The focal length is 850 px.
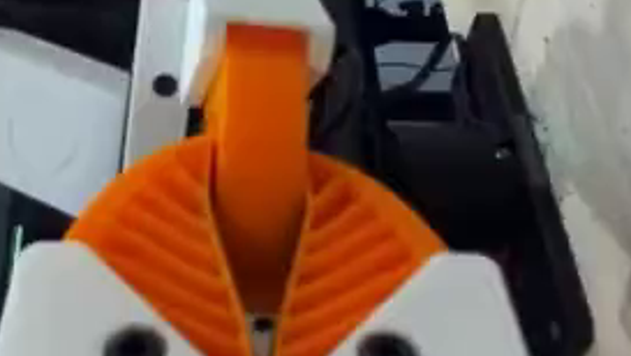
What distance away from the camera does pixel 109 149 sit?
305mm

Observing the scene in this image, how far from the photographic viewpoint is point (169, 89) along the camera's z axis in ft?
0.905

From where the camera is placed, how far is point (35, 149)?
319mm

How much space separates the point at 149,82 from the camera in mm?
274

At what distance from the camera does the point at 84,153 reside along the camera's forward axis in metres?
0.310

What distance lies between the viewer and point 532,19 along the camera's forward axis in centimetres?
44.7

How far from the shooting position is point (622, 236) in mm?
357

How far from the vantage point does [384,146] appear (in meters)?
0.429
